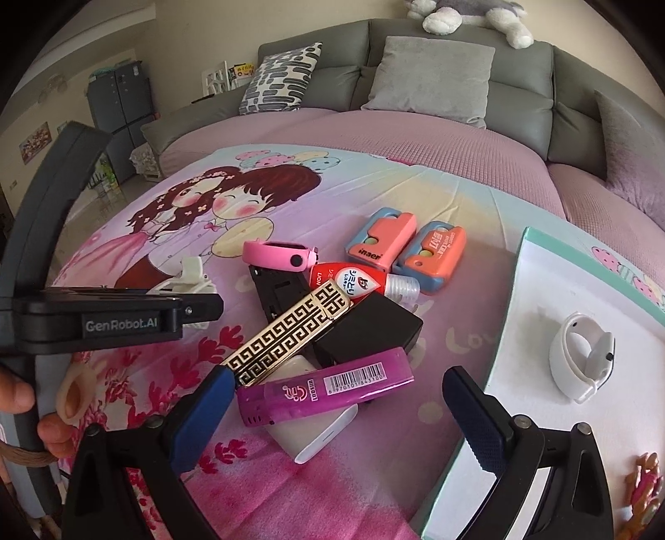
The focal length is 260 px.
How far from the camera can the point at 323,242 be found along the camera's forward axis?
0.221 meters

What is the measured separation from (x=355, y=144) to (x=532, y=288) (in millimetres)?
414

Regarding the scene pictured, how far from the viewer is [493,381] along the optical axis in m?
0.124

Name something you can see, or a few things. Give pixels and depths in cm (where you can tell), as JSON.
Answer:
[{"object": "orange-and-pink trinket", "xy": [644, 490]}, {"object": "barcode", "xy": [328, 389], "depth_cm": 10.3}, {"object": "white rectangular block", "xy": [312, 428], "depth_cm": 10.4}, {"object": "black box", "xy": [368, 328], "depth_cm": 13.5}, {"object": "pink rubber wristband", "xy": [279, 256], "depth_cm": 16.7}, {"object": "white plastic wristband", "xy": [582, 357]}]

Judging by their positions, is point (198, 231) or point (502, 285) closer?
point (502, 285)

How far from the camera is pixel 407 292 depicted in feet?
0.547

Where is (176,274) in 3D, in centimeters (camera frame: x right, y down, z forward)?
(-15.8, -1.9, 21.5)

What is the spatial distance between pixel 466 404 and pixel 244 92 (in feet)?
5.390

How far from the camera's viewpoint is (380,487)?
99 millimetres

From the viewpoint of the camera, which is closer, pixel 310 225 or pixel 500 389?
pixel 500 389

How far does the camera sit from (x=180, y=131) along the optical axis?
0.945 metres

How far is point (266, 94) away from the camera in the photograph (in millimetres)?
830

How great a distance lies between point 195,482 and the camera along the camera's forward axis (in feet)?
0.318

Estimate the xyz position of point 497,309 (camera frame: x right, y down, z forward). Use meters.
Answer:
(0.116, 0.012, 0.159)

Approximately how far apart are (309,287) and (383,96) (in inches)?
31.09

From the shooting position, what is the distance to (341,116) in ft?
2.042

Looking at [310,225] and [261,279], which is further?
[310,225]

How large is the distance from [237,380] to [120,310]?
6.7 centimetres
